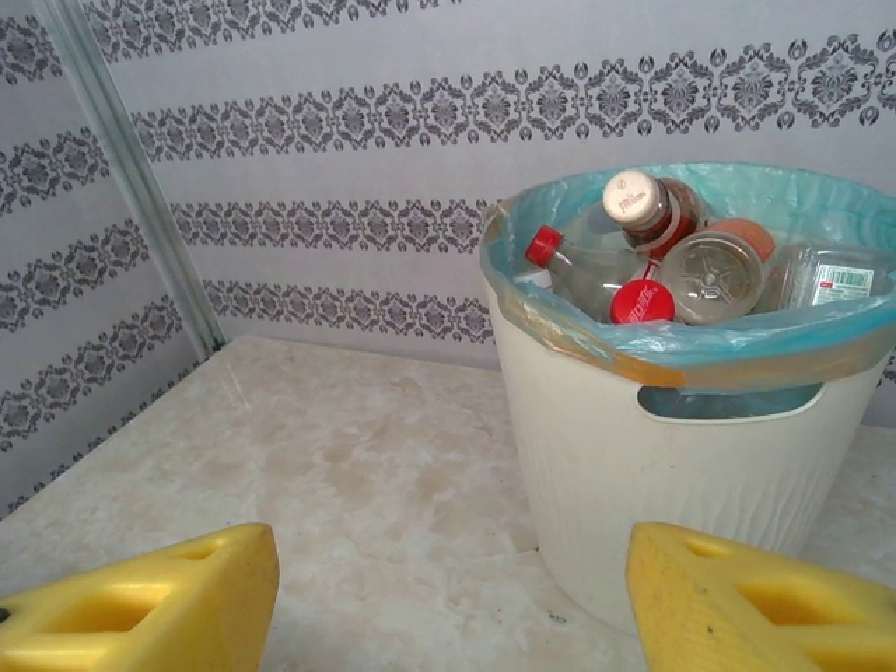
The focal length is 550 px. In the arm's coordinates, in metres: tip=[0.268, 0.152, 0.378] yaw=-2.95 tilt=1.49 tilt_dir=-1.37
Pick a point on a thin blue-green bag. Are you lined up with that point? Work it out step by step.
Thin blue-green bag: pixel (826, 203)
Where the gripper would land, going straight down: below the picture
Gap right in the picture ~ 0.257 m
Gap up in the picture ~ 0.314 m
Picture right, in the arm's axes = (cos(yaw), sin(yaw)) = (cos(-2.95), sin(-2.95)) = (-0.982, -0.190)
Picture up, in the arm's axes = (-sin(yaw), cos(yaw)) = (0.190, -0.982)
Move = gap right * picture right + gap up * picture up = 0.257 * (-0.982, -0.190) + 0.314 * (0.190, -0.982) = (-0.193, -0.357) m
Target = tip + move = (0.268, 0.152) + (-0.193, -0.357) = (0.075, -0.205) m
Length of the move = sqrt((-0.193)**2 + (-0.357)**2) = 0.406 m
Lined up (within 0.02 m)? 0.406 >= 0.02, so no
